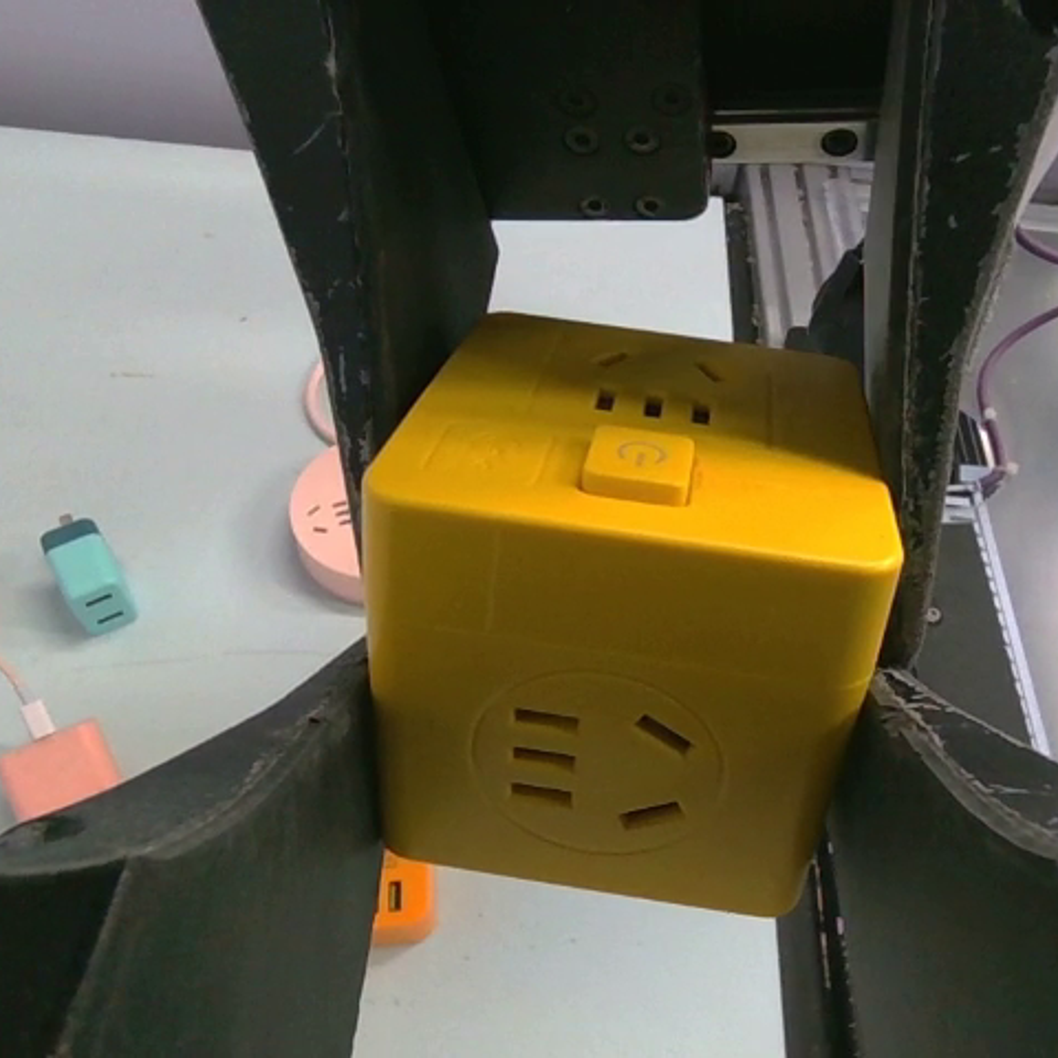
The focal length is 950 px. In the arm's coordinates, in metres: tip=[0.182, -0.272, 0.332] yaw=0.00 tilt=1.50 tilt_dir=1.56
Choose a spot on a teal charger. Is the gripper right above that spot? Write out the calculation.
Teal charger: at (84, 563)
Going straight down, the gripper lands at: (615, 651)
Offset right in the picture: about -0.244 m
Offset up in the picture: about 0.193 m
Picture right, in the arm's axes = (cos(yaw), sin(yaw)) = (cos(0.00), sin(0.00)) = (1.000, 0.000)
Picture up, in the arm's axes = (-sin(yaw), cos(yaw)) = (0.000, 1.000)
Move = offset right * picture right + offset up * picture up = -0.244 * (1.000, 0.000) + 0.193 * (0.000, 1.000) = (-0.244, 0.193) m
Target = tip + move = (0.182, -0.272) + (-0.244, 0.193) = (-0.062, -0.079) m
Distance to move = sqrt((-0.244)^2 + 0.193^2) = 0.311 m
Lined up (within 0.02 m)? 0.311 >= 0.02, so no
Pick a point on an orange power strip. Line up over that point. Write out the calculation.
Orange power strip: at (408, 904)
Going straight down, the gripper lands at: (615, 651)
Offset right in the picture: about -0.066 m
Offset up in the picture: about 0.037 m (measured in the arm's xy plane; from this camera angle, the point appears below the landing spot)
Picture right, in the arm's axes = (cos(yaw), sin(yaw)) = (cos(0.00), sin(0.00)) = (1.000, 0.000)
Picture up, in the arm's axes = (-sin(yaw), cos(yaw)) = (0.000, 1.000)
Move = offset right * picture right + offset up * picture up = -0.066 * (1.000, 0.000) + 0.037 * (0.000, 1.000) = (-0.066, 0.037) m
Target = tip + move = (0.182, -0.272) + (-0.066, 0.037) = (0.116, -0.235) m
Distance to move = sqrt((-0.066)^2 + 0.037^2) = 0.076 m
Already lined up (within 0.02 m)? 0.076 >= 0.02, so no
